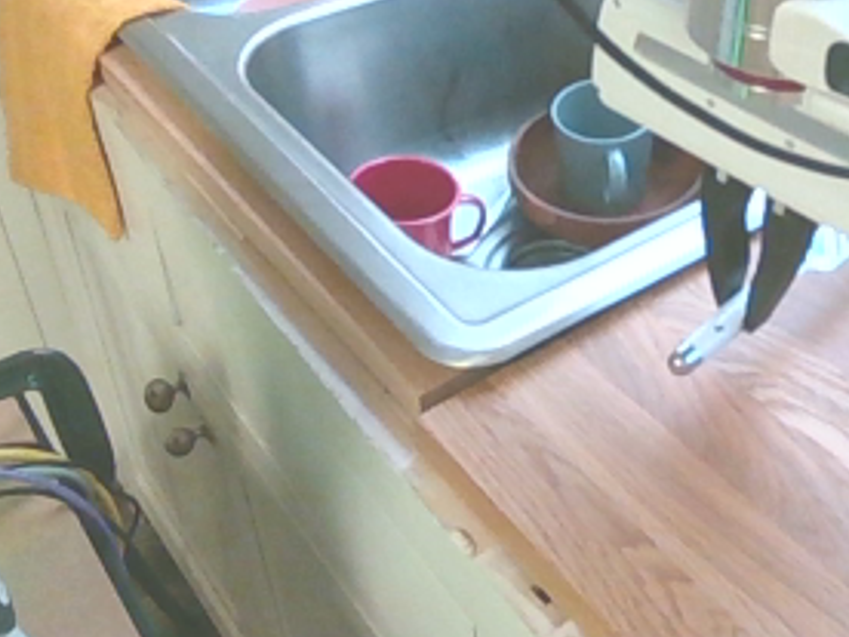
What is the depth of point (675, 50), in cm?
56.6
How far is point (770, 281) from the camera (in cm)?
59.5
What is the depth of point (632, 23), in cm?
57.6
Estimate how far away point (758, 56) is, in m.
0.49
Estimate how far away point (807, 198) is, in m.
0.54
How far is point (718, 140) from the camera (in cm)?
56.7
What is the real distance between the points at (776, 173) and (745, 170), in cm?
1.9
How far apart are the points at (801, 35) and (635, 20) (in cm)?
11.5
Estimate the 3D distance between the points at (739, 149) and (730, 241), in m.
0.06
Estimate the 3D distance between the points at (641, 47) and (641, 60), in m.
0.006
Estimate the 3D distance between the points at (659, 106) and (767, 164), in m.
0.07
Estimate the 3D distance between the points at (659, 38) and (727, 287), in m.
0.14
